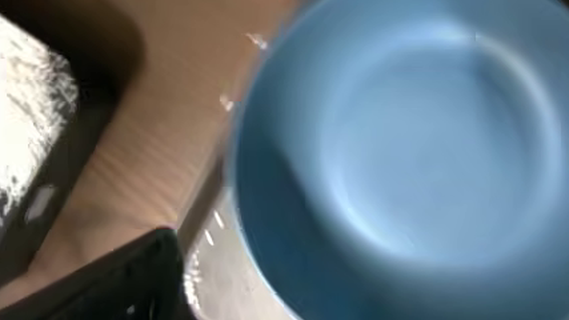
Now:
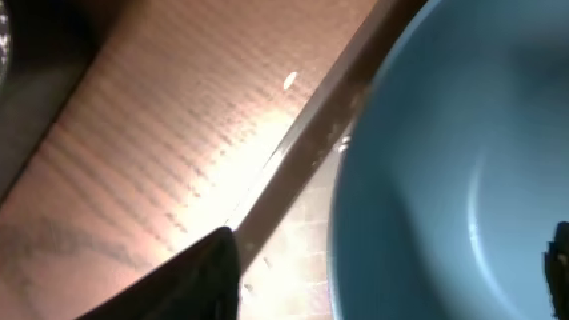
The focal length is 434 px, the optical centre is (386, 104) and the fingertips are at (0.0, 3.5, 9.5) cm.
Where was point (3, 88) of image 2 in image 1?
[71, 126]
